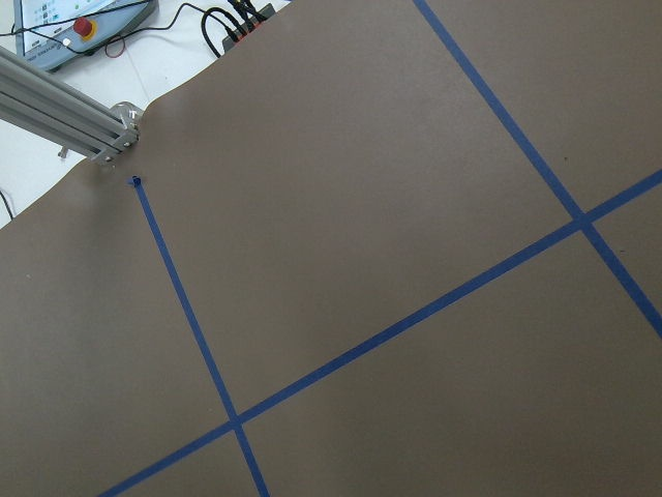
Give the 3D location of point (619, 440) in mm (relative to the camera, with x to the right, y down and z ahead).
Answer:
(233, 157, 387)

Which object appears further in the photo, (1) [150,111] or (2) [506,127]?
(1) [150,111]

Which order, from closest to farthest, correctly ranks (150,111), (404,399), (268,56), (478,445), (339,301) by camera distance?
(478,445)
(404,399)
(339,301)
(268,56)
(150,111)

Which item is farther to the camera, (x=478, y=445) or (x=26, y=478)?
(x=26, y=478)

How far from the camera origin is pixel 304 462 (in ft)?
1.55

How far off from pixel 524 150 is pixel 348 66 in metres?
0.21

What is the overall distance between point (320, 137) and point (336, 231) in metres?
0.11

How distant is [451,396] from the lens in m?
0.44

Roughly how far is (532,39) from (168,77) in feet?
1.81

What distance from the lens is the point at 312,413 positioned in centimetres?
47.9

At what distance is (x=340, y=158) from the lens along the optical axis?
518mm

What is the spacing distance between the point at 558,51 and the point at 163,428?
0.57 meters

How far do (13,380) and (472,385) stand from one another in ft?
1.90

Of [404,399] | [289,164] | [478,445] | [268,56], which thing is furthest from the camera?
[268,56]

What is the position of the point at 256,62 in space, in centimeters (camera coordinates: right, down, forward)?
(-9.2, -22.3, 58.0)

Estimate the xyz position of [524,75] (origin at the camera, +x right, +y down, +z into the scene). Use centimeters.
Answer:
(18.8, -16.7, 46.5)

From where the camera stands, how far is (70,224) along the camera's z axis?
640 mm

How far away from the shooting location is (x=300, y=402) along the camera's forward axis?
485 mm

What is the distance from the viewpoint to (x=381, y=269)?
0.48m

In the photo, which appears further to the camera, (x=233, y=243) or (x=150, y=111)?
(x=150, y=111)

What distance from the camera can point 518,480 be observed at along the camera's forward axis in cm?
40.6

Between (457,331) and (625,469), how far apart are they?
0.17 metres

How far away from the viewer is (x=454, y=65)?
492 mm
